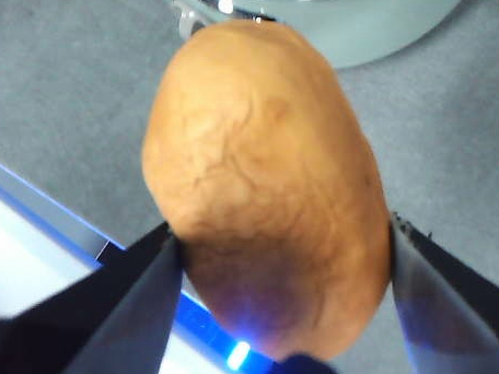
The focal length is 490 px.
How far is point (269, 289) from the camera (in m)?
0.11
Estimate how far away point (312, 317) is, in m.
0.11
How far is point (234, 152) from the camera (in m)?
0.10
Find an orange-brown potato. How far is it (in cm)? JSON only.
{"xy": [259, 168], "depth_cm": 10.2}
